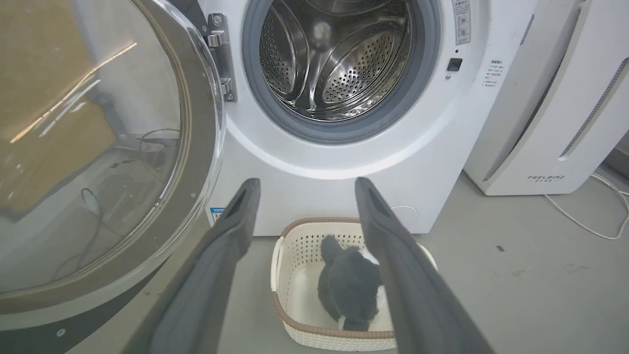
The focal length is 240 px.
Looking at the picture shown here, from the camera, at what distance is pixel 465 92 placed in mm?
438

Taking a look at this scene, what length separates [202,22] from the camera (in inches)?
13.00

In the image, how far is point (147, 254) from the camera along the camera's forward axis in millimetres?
267

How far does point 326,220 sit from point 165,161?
1.154 ft

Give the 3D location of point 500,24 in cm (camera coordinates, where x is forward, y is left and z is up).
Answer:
(36.9, -30.8, 23.7)

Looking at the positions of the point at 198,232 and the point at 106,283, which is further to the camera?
the point at 198,232

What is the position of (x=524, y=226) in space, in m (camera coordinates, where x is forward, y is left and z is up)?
(0.748, -0.696, -0.181)

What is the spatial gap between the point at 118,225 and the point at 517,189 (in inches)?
43.88

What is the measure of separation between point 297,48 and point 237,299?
71.4cm

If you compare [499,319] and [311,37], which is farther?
[311,37]

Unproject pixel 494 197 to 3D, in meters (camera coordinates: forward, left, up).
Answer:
(0.854, -0.672, -0.099)

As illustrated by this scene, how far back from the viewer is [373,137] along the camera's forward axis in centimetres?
50.8

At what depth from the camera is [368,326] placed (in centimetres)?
43.7

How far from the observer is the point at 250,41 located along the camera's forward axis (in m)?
0.394

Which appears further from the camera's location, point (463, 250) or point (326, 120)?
point (463, 250)

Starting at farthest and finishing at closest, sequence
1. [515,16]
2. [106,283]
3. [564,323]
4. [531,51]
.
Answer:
1. [531,51]
2. [564,323]
3. [515,16]
4. [106,283]

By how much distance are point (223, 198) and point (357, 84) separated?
52.2cm

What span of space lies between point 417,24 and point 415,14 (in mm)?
15

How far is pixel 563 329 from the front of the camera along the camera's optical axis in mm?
499

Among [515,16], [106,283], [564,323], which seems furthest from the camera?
[564,323]

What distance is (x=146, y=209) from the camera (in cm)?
30.7

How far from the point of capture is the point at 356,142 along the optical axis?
51.4 centimetres

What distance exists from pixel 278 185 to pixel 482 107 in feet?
1.464
